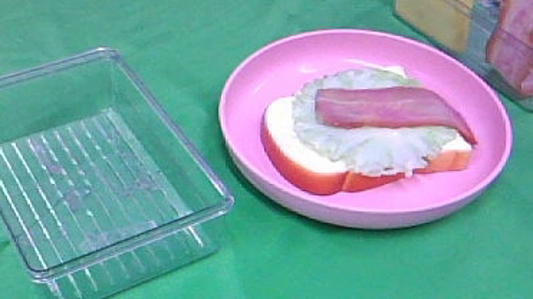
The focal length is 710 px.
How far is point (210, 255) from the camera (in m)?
0.473
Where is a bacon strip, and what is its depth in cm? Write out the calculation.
Location: (395, 107)
Opposite edges: (315, 99), (462, 117)
Apparent size = √((462 - 315)² + (117 - 99)²) = 148 px
True size ≈ 11.0 cm
Distance from the camera = focal length · true size / apparent size = 710 · 11.0 / 148 = 52.8 cm
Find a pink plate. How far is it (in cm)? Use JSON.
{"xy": [275, 72], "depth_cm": 57.8}
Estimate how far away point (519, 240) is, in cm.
48.4
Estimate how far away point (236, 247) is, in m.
0.478
